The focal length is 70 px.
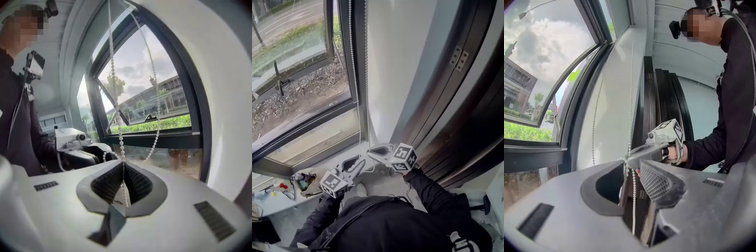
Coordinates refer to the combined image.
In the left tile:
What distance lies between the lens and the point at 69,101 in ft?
8.260

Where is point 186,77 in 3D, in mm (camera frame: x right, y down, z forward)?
(227, -180, 204)

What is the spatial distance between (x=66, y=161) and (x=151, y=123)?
0.747 metres

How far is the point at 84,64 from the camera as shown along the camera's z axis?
72.9 centimetres

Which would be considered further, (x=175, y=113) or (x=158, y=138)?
(x=175, y=113)

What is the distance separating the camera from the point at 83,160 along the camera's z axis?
0.113 metres

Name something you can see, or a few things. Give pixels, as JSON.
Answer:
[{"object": "chain", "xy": [121, 144]}]

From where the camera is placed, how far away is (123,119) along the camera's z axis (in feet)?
3.245

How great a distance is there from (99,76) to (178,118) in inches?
38.53

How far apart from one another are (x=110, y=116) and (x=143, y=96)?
0.475 meters

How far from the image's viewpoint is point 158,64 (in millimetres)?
431

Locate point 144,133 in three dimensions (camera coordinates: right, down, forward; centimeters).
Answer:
(11.3, 4.4, 44.7)

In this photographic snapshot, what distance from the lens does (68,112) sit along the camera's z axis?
9.337ft

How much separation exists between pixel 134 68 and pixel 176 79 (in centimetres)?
35.0

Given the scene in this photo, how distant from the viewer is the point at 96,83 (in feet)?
2.679

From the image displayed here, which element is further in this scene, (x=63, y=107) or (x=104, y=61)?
(x=63, y=107)

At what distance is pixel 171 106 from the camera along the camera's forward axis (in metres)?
0.566

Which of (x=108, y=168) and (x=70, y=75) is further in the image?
(x=70, y=75)
